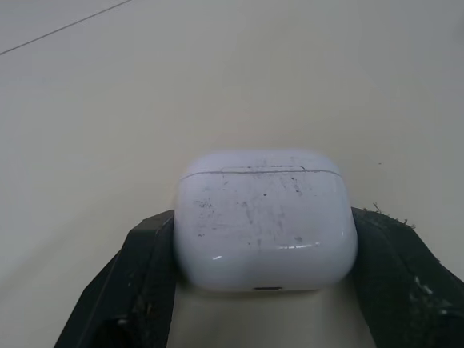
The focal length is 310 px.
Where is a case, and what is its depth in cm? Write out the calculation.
Location: (266, 229)
Edge pixels: (174, 223), (352, 218)
Span in the image = √((352 - 174)² + (223 - 218)²) = 178 px
Actual span ≈ 4.8 cm
Distance = focal length × actual span / span in the image = 310 × 4.8 / 178 = 8.4 cm
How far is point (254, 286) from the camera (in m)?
0.081
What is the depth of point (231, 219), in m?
0.081
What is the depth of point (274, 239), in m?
0.078
